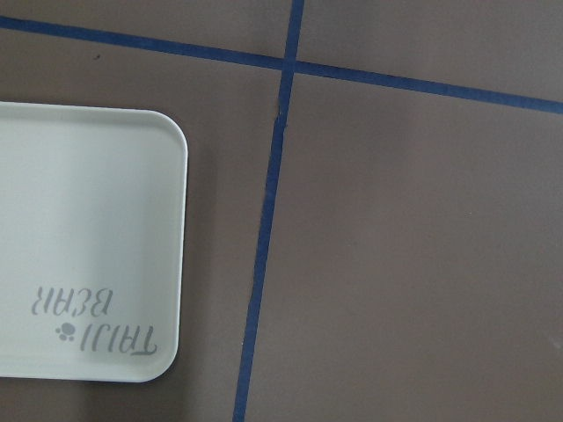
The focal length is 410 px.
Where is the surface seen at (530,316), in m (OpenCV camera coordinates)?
(0.224, 0.097, 0.367)

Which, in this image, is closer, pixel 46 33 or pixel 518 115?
pixel 46 33

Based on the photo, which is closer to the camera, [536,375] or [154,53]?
[154,53]

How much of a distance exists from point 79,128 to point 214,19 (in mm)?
146

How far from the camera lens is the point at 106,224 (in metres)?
0.34

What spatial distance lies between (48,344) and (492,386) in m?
0.39

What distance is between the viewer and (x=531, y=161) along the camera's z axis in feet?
1.19

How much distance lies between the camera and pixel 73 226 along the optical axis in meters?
0.34

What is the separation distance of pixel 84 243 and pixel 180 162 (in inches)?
4.16

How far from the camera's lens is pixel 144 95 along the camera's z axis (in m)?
0.34

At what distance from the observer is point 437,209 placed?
1.182 ft

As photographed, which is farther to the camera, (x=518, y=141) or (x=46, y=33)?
(x=518, y=141)

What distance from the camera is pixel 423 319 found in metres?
0.36

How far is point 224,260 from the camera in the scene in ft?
1.15

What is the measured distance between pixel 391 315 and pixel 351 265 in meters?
0.06

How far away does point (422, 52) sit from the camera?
1.169 ft

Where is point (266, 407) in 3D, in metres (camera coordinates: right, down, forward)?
(-0.014, 0.173, 0.356)

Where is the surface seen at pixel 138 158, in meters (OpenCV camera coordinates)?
(-0.121, -0.043, 0.343)

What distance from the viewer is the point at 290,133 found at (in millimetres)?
351

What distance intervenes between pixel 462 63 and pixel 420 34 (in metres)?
0.04

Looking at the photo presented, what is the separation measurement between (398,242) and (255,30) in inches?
8.74
